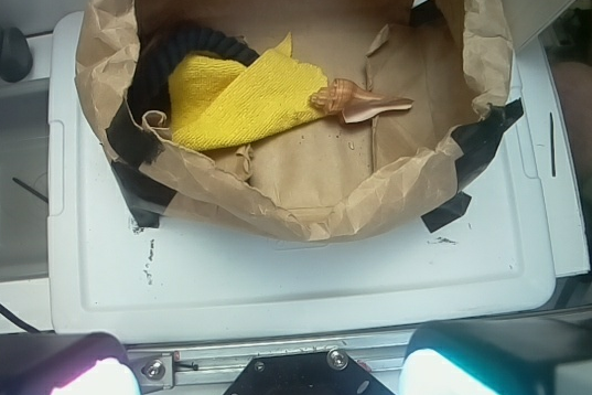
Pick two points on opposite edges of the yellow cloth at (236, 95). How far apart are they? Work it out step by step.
Real span ~ 12.9 cm
Endpoints: (172, 109), (325, 78)
Span in the image = sqrt((325 - 172)**2 + (109 - 78)**2) = 156 px
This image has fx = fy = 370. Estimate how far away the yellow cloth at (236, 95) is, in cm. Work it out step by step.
Distance from the camera = focal length * real span / span in the image = 370 * 12.9 / 156 = 30.6 cm
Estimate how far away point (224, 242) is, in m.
0.30
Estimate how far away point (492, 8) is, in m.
0.19
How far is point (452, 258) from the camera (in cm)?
29.3
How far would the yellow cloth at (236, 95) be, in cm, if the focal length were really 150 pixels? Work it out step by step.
Distance from the camera = focal length * real span / span in the image = 150 * 12.9 / 156 = 12.4 cm
